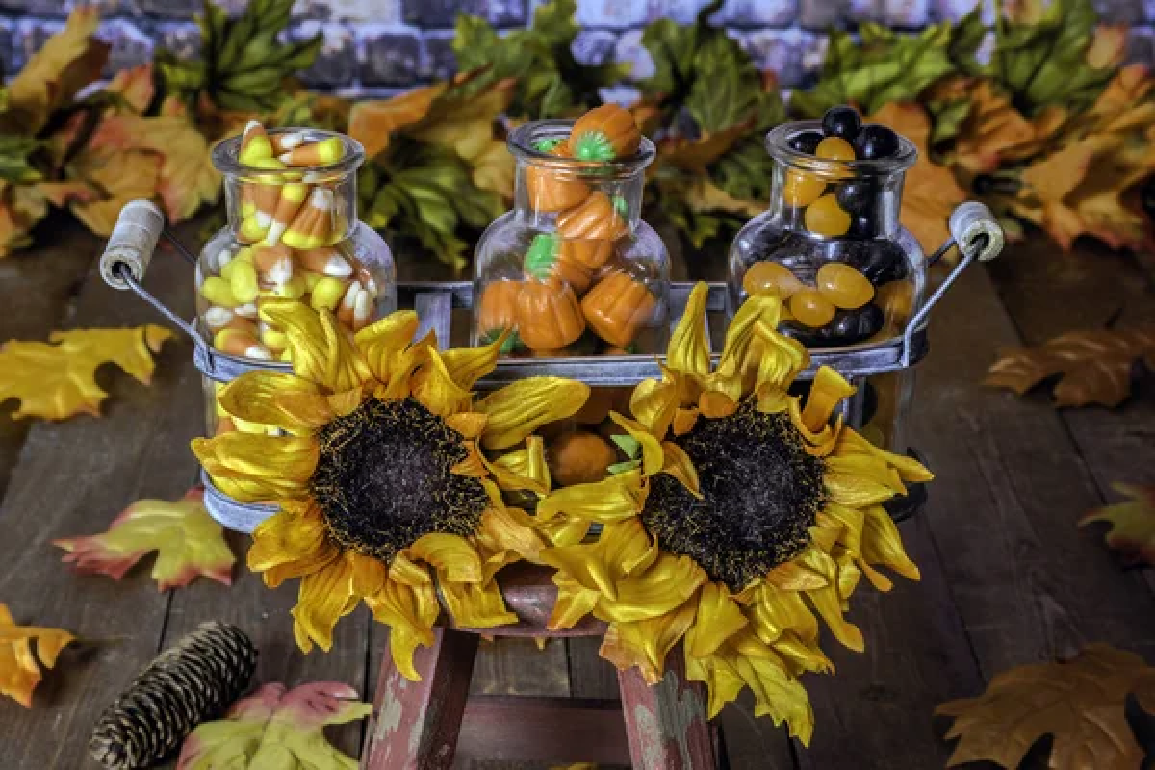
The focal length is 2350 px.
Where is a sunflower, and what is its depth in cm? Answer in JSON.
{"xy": [730, 520], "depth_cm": 78.5}
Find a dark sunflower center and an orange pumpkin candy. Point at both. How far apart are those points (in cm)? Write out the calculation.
Dark sunflower center: pixel (740, 497), depth ~ 78.6 cm
Orange pumpkin candy: pixel (618, 308), depth ~ 80.9 cm
Gap across the image ~ 7.6 cm
Depth gap = 80.9 - 78.6 = 2.3 cm
Distance = sqrt(gap across the image**2 + depth gap**2) = sqrt(7.6**2 + 2.3**2) = 7.9 cm
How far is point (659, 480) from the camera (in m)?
0.786
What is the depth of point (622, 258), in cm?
81.6
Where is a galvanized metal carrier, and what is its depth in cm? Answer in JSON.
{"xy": [509, 370], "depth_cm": 79.6}
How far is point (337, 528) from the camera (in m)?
0.785
